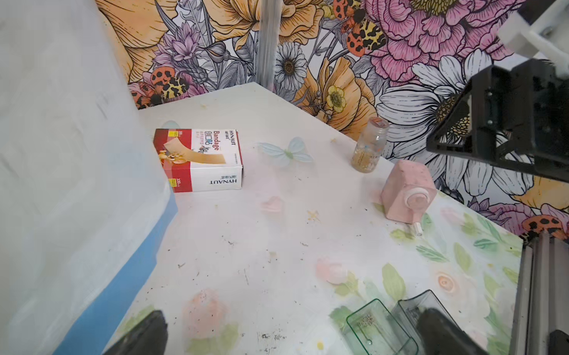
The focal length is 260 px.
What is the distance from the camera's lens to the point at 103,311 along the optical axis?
160mm

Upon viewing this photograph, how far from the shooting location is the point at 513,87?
0.183 meters

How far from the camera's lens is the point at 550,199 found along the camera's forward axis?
44.0 centimetres

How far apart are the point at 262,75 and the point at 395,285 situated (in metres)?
0.625

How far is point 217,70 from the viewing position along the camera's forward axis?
0.671 meters

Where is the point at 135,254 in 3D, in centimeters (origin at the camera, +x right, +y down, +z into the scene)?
(-10.2, 4.9, 18.3)

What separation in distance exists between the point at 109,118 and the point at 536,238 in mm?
670

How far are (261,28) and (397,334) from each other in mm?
705

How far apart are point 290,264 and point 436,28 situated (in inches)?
18.44

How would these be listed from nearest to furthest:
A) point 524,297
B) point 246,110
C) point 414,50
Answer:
point 524,297
point 414,50
point 246,110

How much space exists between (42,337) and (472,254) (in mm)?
498

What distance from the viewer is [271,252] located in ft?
1.156

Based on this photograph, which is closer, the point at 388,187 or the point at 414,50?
the point at 388,187

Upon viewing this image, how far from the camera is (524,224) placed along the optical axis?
1.579 feet

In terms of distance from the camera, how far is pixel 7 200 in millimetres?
117

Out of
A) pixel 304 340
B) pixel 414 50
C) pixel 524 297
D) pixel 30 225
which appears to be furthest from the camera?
pixel 414 50

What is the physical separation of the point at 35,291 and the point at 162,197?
0.094 meters

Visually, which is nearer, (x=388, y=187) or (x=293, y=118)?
(x=388, y=187)

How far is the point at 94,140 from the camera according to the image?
0.504ft

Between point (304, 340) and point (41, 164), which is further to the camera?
point (304, 340)

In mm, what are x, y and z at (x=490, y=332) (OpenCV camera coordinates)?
(258, 181, 311)

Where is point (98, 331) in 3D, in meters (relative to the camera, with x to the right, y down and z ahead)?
(-0.108, 0.085, 0.157)

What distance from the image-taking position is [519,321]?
327mm
